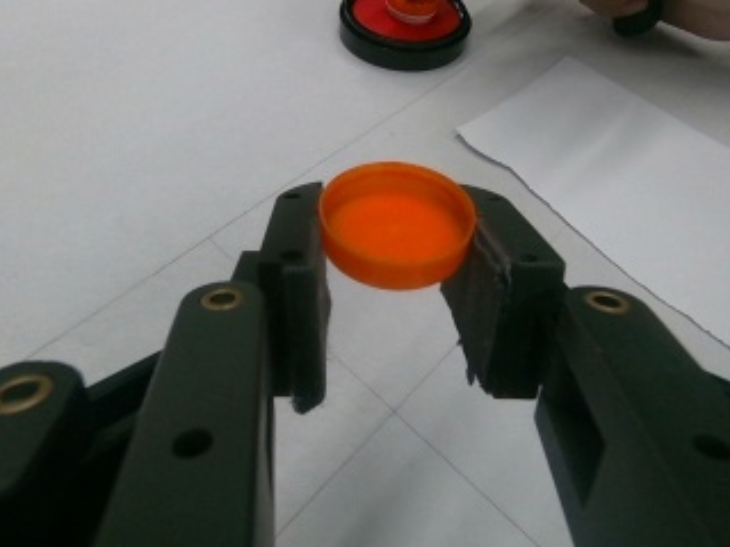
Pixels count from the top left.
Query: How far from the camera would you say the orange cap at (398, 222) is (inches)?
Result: 4.2 inches.
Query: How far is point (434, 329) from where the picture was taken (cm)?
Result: 16.9 centimetres.
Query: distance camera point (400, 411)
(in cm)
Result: 15.2 centimetres.
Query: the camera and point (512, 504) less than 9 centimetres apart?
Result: No.
